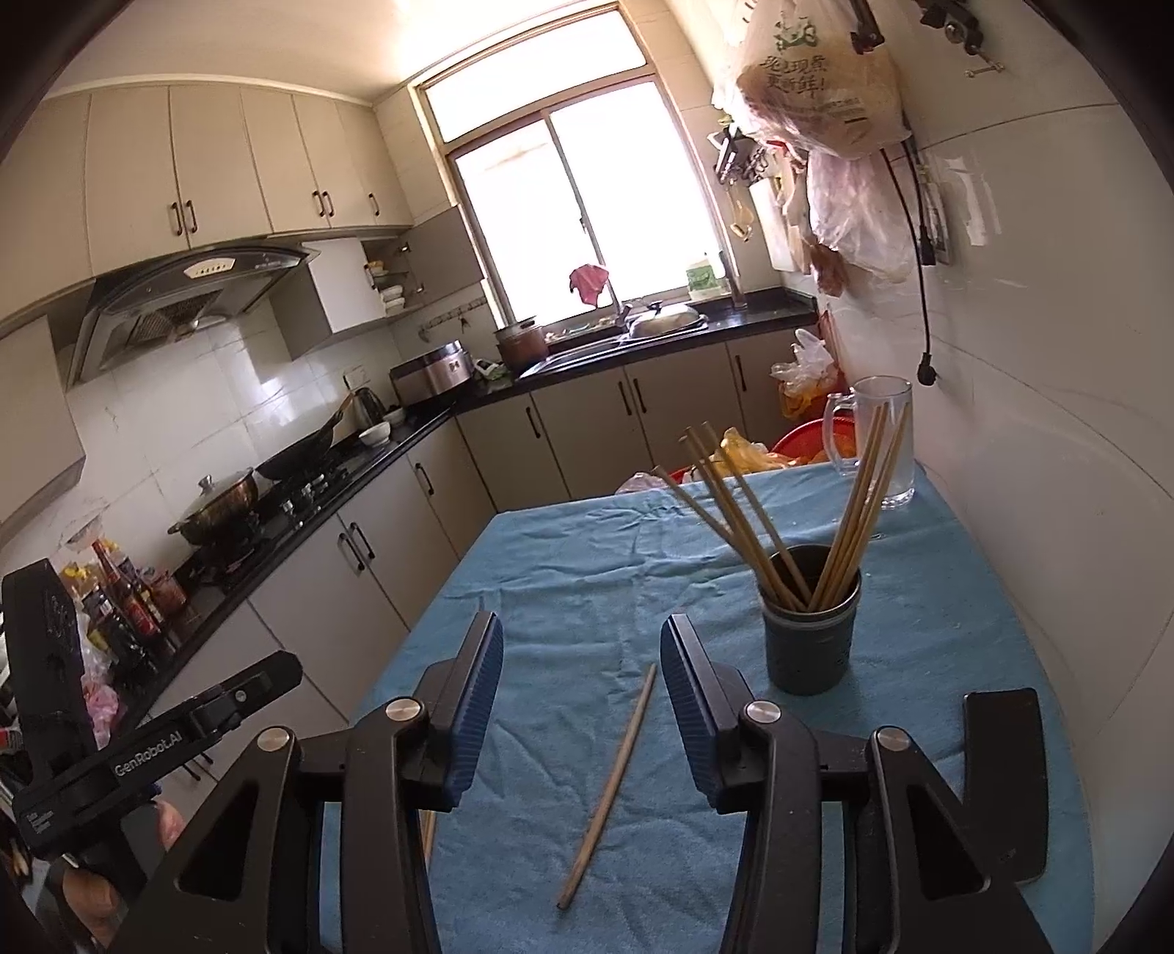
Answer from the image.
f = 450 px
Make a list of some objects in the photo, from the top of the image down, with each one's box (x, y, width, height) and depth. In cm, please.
white plastic bag: [807, 151, 108, 132]; 50.1 cm
pink cloth: [569, 263, 40, 44]; 171.5 cm
metal cooking pot: [495, 318, 55, 58]; 191.6 cm
white plastic bag: [770, 328, 65, 68]; 111.3 cm
metal cooking pot: [389, 341, 84, 65]; 169.8 cm
clear glass mug: [823, 376, 91, 133]; 43.0 cm
black frying pan: [256, 393, 98, 89]; 127.3 cm
wooden chopstick: [809, 406, 76, 206]; 29.9 cm
wooden chopstick: [682, 427, 120, 184]; 31.0 cm
metal cooking pot: [168, 468, 90, 78]; 94.8 cm
white plastic bag: [613, 472, 52, 23]; 108.4 cm
dark gray cup: [759, 545, 102, 150]; 29.0 cm
wooden chopstick: [556, 663, 101, 247]; 26.7 cm

